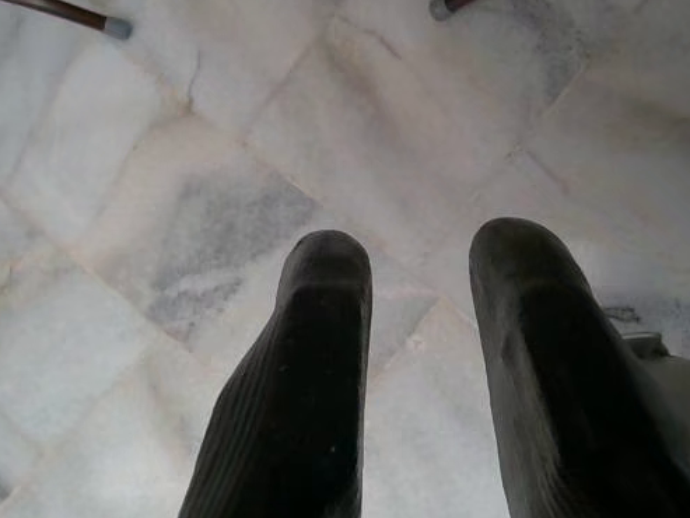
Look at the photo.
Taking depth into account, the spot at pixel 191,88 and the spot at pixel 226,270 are 239 mm apart.
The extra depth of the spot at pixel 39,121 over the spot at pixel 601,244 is 195 mm.
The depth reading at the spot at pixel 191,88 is 752 mm.
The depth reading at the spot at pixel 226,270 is 732 mm.
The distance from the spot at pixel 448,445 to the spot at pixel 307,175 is 353 mm.
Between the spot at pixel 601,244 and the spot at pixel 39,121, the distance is 742 mm.
